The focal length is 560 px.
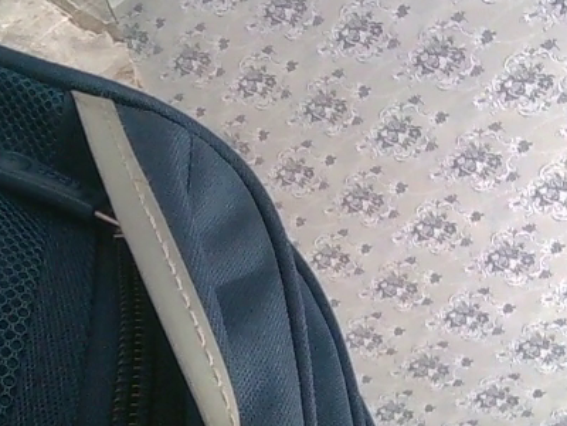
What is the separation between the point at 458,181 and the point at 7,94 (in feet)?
1.85

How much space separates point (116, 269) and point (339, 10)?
1.810 ft

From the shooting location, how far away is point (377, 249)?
68.7 centimetres

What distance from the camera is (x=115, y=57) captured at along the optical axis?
0.60 meters

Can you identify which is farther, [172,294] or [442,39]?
[442,39]

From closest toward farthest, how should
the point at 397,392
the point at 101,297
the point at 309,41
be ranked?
the point at 101,297
the point at 309,41
the point at 397,392

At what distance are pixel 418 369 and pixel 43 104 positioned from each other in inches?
26.22

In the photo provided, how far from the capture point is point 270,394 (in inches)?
4.62

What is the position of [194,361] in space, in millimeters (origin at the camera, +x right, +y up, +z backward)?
(-14, -23, -85)

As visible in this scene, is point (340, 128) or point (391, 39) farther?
point (340, 128)

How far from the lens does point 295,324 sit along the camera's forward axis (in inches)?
5.33

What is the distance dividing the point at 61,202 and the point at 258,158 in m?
0.57

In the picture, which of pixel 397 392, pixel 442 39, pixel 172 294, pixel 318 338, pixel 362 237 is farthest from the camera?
pixel 397 392

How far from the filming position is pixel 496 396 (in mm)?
696

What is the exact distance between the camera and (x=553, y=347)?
0.66 m

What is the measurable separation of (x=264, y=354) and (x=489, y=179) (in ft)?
1.82

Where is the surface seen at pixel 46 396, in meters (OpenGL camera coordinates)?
(-0.049, -0.038, -0.107)

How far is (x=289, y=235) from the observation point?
717mm

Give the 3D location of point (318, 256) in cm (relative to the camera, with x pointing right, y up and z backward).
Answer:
(4.3, -5.6, -71.4)

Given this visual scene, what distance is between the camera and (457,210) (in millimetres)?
645

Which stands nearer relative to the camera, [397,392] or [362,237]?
[362,237]

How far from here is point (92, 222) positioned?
131 millimetres

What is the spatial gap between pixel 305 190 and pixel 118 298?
1.894 feet
